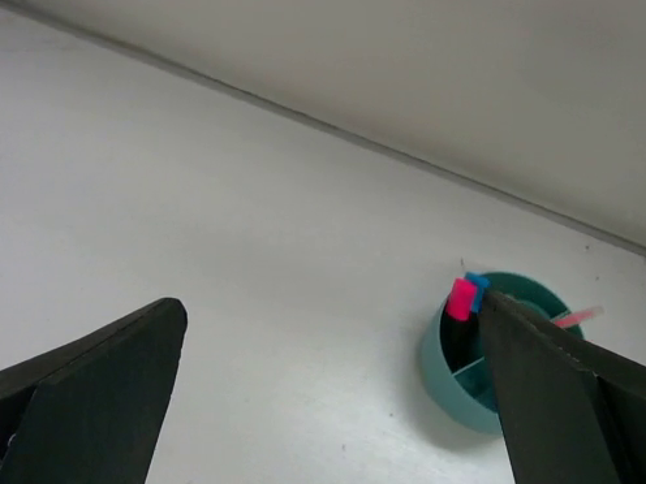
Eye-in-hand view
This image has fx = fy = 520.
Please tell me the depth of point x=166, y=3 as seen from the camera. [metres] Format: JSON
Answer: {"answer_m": 0.684}
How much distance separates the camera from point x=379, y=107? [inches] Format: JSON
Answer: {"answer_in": 26.5}
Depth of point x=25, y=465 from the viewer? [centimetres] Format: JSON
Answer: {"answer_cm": 8.0}
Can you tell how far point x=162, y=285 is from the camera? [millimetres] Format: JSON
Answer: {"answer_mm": 577}
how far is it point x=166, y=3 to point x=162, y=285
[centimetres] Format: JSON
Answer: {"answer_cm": 38.0}
